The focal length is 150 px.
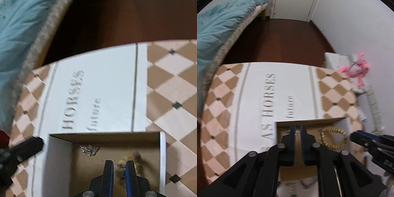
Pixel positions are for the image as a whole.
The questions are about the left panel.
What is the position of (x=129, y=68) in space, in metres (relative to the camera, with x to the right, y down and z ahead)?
(0.062, -0.063, 0.305)

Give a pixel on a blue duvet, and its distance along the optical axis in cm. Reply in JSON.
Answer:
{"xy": [4, 40], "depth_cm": 47.9}

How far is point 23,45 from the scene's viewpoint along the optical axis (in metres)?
0.525

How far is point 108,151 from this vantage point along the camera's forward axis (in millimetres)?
247

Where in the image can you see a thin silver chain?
[90, 150]

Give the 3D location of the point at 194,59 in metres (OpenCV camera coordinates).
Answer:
(0.184, -0.087, 0.250)

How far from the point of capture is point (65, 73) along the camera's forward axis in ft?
1.271

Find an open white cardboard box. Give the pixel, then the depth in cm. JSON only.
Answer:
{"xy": [163, 153], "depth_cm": 14.7}

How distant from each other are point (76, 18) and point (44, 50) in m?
1.004

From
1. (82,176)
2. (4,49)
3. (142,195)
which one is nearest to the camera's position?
(142,195)

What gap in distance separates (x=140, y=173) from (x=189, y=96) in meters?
0.153

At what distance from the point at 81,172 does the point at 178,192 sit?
0.174 meters

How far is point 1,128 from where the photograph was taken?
425 millimetres

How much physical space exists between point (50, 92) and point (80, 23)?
1194 mm

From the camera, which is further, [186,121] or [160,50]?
[160,50]

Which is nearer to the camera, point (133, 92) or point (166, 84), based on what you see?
point (166, 84)

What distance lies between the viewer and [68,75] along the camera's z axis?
0.378m

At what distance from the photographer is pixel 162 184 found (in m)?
0.132

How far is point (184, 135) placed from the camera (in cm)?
20.4

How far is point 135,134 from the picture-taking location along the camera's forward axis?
18.3 cm
